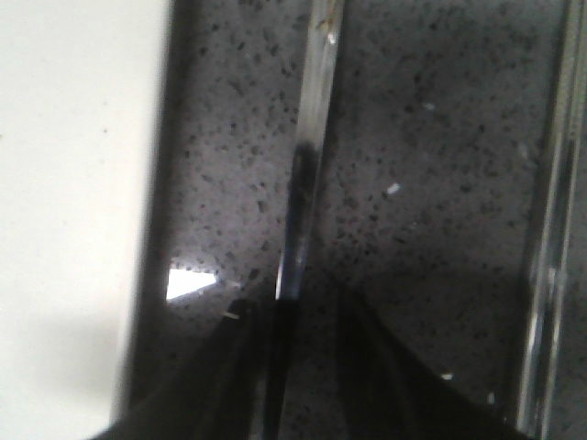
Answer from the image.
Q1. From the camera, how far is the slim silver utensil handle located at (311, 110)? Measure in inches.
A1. About 4.9 in

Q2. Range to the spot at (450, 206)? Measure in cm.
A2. About 12.4 cm

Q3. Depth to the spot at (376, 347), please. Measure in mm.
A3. About 87 mm

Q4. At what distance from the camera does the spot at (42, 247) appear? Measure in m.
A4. About 0.124 m

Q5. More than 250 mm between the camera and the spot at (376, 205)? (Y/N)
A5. N

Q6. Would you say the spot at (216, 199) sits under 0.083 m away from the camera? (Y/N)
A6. N

